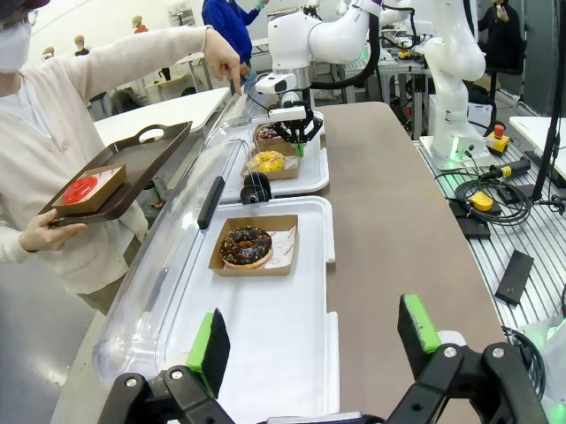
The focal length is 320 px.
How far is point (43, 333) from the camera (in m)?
1.548
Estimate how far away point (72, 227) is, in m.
0.454
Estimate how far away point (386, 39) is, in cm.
243.9
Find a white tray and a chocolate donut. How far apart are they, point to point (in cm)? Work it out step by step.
White tray: at (281, 371), depth ≈ 39.0 cm
Chocolate donut: at (246, 246), depth ≈ 55.3 cm
Gap in the image plane ≈ 16.4 cm
Depth gap = 55.3 - 39.0 = 16.3 cm
Total distance = sqrt(gap in the image plane^2 + depth gap^2) = sqrt(16.4^2 + 16.3^2) = 23.1 cm
